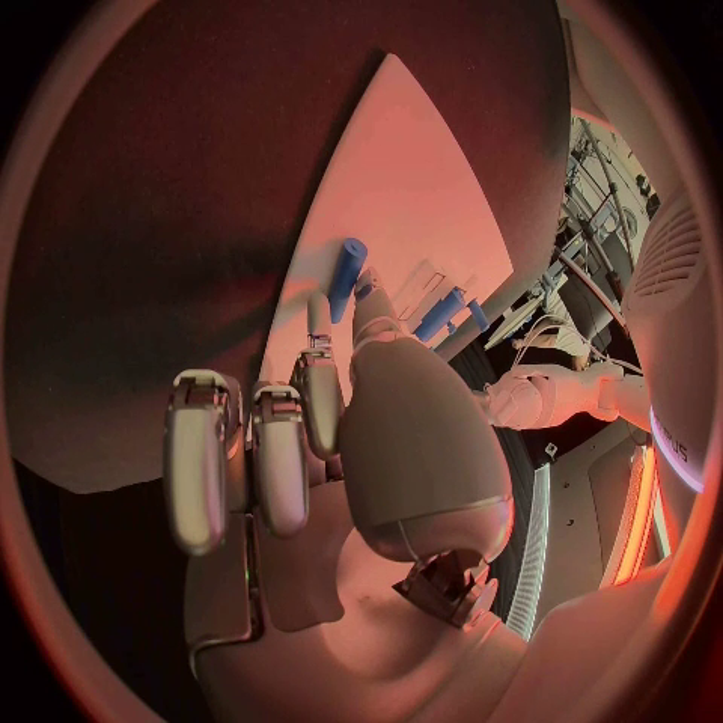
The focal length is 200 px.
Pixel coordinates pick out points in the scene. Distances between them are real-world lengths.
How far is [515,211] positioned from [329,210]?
0.221 meters

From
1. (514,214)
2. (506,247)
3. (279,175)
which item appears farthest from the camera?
(506,247)

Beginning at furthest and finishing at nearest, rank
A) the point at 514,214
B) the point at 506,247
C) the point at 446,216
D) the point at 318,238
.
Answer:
the point at 506,247 > the point at 514,214 > the point at 446,216 > the point at 318,238

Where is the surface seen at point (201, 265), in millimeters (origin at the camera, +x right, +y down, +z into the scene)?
(-74, -36, 76)

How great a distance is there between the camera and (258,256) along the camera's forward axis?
0.301ft

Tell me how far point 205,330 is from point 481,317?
326mm

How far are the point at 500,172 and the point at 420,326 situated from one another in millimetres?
146

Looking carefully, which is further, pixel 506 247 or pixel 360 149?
pixel 506 247

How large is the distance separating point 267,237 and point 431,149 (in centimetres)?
9.4

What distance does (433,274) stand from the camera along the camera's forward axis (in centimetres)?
16.0

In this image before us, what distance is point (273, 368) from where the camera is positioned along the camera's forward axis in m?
0.174

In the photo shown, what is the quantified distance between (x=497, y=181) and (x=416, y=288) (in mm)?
107

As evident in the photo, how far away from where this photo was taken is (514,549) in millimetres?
1223

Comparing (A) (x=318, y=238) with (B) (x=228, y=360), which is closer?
(A) (x=318, y=238)

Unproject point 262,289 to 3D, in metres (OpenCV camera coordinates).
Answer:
(-0.055, -0.033, 0.108)

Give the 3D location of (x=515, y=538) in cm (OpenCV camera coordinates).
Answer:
(151.2, 136.2, 129.1)

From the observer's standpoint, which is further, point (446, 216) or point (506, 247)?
point (506, 247)

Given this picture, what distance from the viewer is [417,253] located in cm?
14.9

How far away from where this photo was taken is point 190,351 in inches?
4.26

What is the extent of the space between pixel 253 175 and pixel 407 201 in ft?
0.280

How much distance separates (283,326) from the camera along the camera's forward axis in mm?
139

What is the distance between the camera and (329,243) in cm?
10.5

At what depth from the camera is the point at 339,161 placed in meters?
0.073
